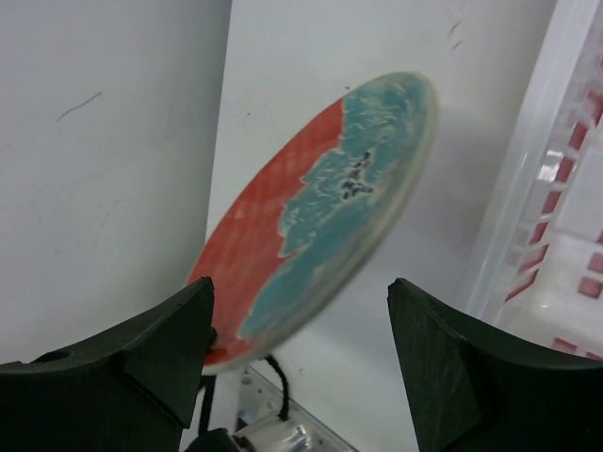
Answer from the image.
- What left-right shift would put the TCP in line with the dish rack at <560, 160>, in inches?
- right: 5.7 in
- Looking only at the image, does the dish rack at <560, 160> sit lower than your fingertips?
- no
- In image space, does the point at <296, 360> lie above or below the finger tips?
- below
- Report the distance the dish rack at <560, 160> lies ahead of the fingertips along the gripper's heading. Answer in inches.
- about 3.2 in
